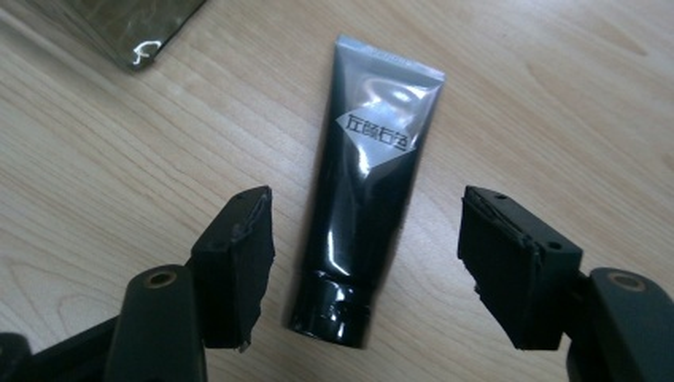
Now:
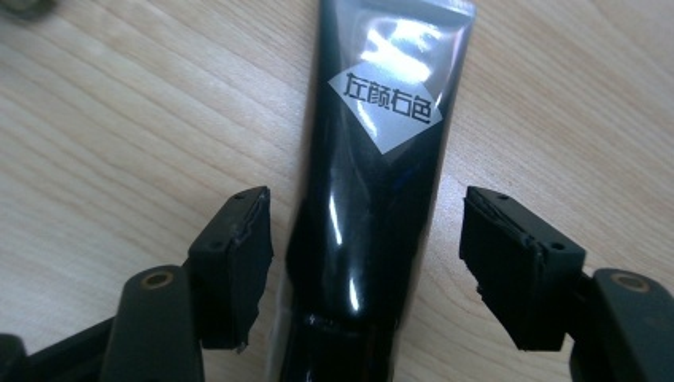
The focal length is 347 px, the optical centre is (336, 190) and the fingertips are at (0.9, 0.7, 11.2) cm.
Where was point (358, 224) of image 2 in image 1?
[348, 225]
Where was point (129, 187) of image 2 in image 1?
[189, 186]
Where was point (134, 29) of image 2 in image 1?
[203, 79]
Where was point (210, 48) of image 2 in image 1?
[254, 94]
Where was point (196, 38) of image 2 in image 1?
[245, 87]
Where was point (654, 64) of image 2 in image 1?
[580, 121]
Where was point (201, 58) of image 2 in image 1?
[247, 100]
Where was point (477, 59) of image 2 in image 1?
[447, 111]
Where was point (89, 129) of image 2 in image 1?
[165, 144]
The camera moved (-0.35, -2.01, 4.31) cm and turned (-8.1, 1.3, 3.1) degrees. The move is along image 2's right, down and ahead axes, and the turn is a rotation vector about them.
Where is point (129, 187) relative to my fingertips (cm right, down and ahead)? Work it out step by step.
In image 1: (189, 186)
Lens distortion: small
Corrected for the turn = (189, 186) rotated by (8.1, -1.3, -3.1) degrees = (177, 145)
Disparity in x = 177 − 129 = 48 px
Pixels from centre = 177 − 336 = -159 px
Depth = (focal length × move right − pixels from centre × move ahead) ÷ disparity = (347 × (-0.35) − (-159) × 4.31) ÷ 48 = (-121.45 − (-685.29)) ÷ 48 = 563.84 ÷ 48 = 11.7 cm
Right of the camera = (x − centre x) × depth ÷ focal length = (129 − 336) × 11.7 ÷ 347 = -7.0 cm
Down from the camera = (y − centre y) × depth ÷ focal length = (187 − 190) × 11.7 ÷ 347 = -0.1 cm
Offset = (right, down, depth) − fingertips = (-7.0, -0.1, 11.7) − (0.9, 0.7, 11.2) = (-7.9, -0.8, 0.5) cm
Is that point where the fingertips would close? no
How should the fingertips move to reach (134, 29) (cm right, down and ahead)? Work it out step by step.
In image 1: (203, 79)
Lens distortion: small
Corrected for the turn = (203, 79) rotated by (8.1, -1.3, -3.1) degrees = (178, 29)
Disparity in x = 178 − 134 = 44 px
Pixels from centre = 178 − 336 = -158 px
Depth = (focal length × move right − pixels from centre × move ahead) ÷ disparity = (347 × (-0.35) − (-158) × 4.31) ÷ 44 = (-121.45 − (-680.98)) ÷ 44 = 559.53 ÷ 44 = 12.7 cm
Right of the camera ≈ -7.5 cm
Down from the camera ≈ -6.0 cm
Offset = (right, down, depth) − fingertips = (-7.5, -6.0, 12.7) − (0.9, 0.7, 11.2) = (-8.4, -6.7, 1.5) cm
Is that point where the fingertips would close? no
